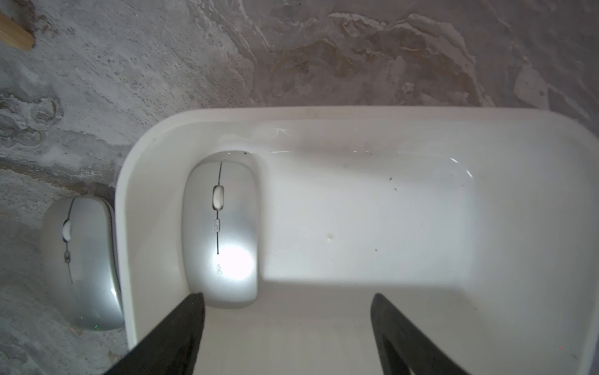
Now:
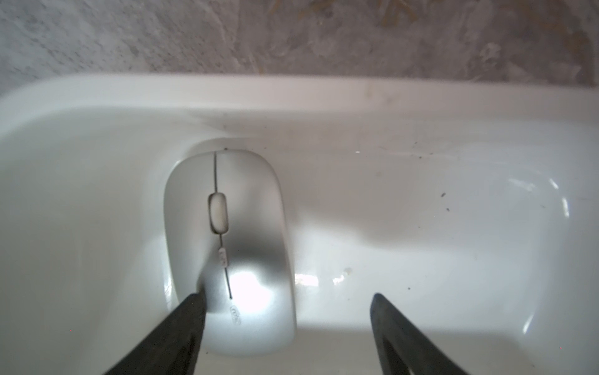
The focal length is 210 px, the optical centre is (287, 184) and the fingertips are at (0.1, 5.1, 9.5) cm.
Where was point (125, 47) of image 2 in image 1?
[186, 95]
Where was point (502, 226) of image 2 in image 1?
[435, 199]
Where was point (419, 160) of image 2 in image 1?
[371, 155]
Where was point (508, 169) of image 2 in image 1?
[432, 159]
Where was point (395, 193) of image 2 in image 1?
[357, 178]
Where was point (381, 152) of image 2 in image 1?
[345, 151]
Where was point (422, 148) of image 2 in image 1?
[371, 147]
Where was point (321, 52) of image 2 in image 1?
[303, 93]
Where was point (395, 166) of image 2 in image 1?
[355, 160]
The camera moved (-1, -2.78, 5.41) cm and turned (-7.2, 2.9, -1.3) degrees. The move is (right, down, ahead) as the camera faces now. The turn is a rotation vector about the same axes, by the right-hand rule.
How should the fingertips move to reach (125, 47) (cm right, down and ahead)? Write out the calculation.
Same point in image 1: (186, 95)
Lens distortion: small
Corrected for the turn = (186, 95) rotated by (7.2, -2.9, 1.3) degrees = (168, 56)
Parallax in x = 168 - 125 = 43 px
Pixels from centre = 168 - 287 = -119 px
Depth = (focal length * move right - pixels from centre * move ahead) / parallax = (210 * (-1) - (-119) * 5.41) / 43 = (-210 - (-643.79)) / 43 = 433.79 / 43 = 10.1 cm
Right of the camera ~ -7.8 cm
Down from the camera ~ -6.2 cm
From the fingertips = (right, down, depth) - fingertips = (-7.8, -6.2, 10.1) - (0.1, 5.1, 9.5) = (-7.9, -11.3, 0.6) cm
If I closed now, would that point be between the fingertips? no
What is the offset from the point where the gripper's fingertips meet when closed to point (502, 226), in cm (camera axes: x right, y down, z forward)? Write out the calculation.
Same point in image 1: (435, 199)
Lens distortion: small
Corrected for the turn = (435, 199) rotated by (7.2, -2.9, 1.3) degrees = (419, 176)
Parallax in x = 419 - 502 = -83 px
Pixels from centre = 419 - 287 = 132 px
Depth = (focal length * move right - pixels from centre * move ahead) / parallax = (210 * (-1) - 132 * 5.41) / (-83) = (-210 - 714.12) / (-83) = -924.12 / (-83) = 11.1 cm
Right of the camera ~ 11.5 cm
Down from the camera ~ 2.1 cm
From the fingertips = (right, down, depth) - fingertips = (11.5, 2.1, 11.1) - (0.1, 5.1, 9.5) = (11.4, -3.0, 1.6) cm
If I closed now, would that point be between the fingertips? no
